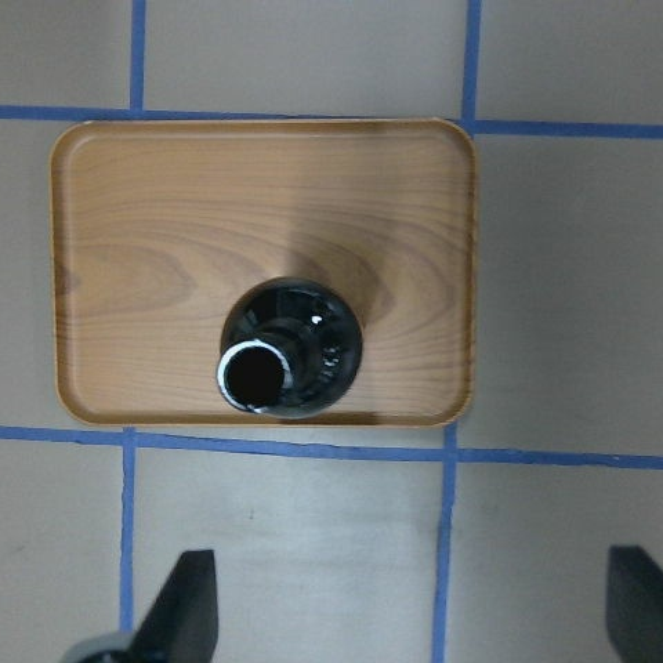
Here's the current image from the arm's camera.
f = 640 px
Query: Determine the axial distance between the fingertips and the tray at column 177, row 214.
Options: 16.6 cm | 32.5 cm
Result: 32.5 cm
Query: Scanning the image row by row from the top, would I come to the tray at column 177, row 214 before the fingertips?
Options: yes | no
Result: yes
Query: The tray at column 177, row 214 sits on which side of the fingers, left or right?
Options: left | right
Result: left
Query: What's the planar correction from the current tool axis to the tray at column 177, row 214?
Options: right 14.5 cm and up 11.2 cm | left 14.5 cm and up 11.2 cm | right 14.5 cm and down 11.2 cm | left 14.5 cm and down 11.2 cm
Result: left 14.5 cm and up 11.2 cm
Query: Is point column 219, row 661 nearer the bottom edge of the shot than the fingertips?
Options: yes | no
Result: yes
